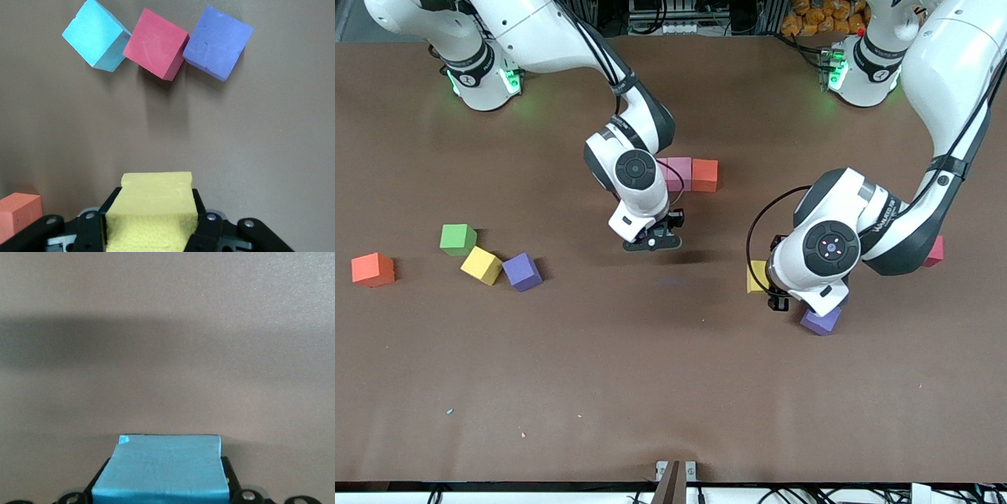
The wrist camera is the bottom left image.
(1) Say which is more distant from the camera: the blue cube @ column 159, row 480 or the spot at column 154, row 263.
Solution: the spot at column 154, row 263
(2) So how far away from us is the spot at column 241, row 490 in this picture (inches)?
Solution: approx. 5 inches
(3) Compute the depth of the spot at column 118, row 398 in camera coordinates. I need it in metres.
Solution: approx. 0.17 metres
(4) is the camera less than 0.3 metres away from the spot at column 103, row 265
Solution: yes
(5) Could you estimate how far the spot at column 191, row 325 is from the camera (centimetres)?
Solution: approx. 16 centimetres
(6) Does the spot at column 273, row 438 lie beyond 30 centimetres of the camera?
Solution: no
